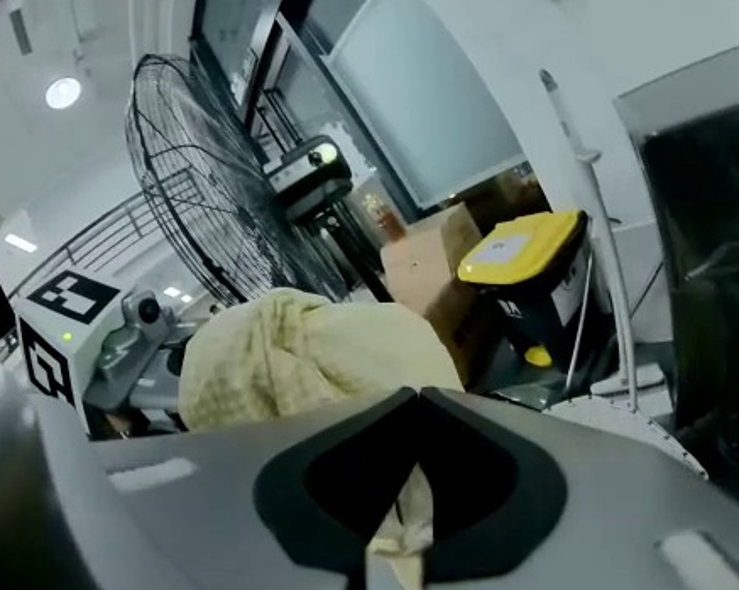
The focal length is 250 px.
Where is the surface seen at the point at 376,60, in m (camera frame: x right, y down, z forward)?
(-0.022, -1.309, 1.102)

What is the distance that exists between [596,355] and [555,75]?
962 mm

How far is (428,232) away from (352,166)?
1028 mm

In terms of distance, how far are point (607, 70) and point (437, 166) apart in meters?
1.022

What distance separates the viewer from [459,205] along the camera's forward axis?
3.734 ft

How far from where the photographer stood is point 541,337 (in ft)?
2.492

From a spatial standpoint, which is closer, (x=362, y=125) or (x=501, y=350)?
(x=501, y=350)

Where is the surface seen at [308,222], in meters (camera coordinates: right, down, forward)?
(-0.145, -0.166, 0.584)

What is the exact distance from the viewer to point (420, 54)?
93.5 centimetres

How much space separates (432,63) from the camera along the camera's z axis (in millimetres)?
931

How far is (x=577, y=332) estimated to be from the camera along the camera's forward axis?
70.7cm

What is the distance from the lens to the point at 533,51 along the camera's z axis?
45.3cm

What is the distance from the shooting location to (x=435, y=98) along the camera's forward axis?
1.052m

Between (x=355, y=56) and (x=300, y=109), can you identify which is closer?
(x=355, y=56)

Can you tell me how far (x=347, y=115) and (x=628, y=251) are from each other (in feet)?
5.362

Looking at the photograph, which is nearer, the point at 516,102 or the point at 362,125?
the point at 516,102

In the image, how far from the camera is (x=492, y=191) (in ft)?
4.561

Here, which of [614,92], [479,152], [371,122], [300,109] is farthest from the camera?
[300,109]

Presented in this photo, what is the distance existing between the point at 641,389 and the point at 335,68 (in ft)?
7.251

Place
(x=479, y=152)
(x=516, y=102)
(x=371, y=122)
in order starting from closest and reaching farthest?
(x=516, y=102), (x=479, y=152), (x=371, y=122)

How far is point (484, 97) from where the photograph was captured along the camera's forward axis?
889mm

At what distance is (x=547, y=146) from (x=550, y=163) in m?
0.059

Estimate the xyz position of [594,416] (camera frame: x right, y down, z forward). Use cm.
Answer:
(42.8, 25.9, 36.5)
